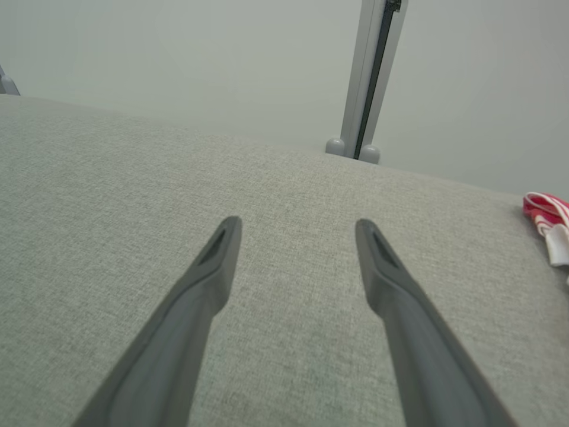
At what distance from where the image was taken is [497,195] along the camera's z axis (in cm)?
26.9

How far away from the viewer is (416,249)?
19.6 centimetres

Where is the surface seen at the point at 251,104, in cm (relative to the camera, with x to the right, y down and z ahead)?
(-6.7, -22.7, 60.2)

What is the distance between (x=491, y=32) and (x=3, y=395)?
60.8 centimetres

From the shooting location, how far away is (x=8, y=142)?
0.295 metres

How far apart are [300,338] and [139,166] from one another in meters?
0.210

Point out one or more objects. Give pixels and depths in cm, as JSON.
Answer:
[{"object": "grey post", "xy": [365, 76], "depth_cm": 49.9}]

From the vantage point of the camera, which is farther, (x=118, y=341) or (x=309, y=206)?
(x=309, y=206)

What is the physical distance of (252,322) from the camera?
0.152 metres

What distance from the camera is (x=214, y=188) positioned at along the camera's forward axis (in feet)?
0.798

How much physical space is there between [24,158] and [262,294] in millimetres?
266

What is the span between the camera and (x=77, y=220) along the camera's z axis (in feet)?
0.673

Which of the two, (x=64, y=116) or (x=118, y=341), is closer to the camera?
(x=118, y=341)

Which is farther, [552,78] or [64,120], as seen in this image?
[552,78]

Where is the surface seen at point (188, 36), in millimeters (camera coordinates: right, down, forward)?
(-185, -344, 562)

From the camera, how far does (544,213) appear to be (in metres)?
0.214

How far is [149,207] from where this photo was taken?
219mm
